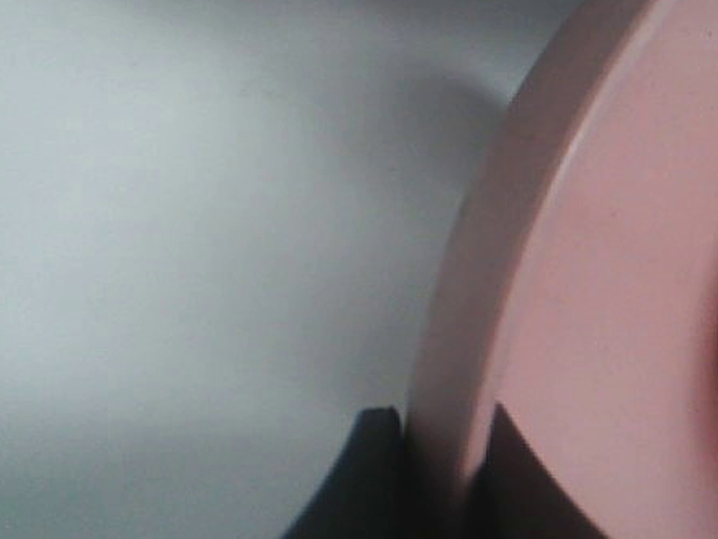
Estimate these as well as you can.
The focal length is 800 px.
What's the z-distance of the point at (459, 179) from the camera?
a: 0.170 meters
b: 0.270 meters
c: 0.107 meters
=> b
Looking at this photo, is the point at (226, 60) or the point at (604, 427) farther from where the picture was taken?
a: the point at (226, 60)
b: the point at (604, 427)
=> a
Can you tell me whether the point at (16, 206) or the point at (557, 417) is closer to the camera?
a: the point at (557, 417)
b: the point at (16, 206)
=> a
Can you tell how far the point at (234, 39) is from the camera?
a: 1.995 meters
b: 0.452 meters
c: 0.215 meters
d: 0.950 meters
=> c
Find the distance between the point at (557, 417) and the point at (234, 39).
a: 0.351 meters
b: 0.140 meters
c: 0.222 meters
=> b
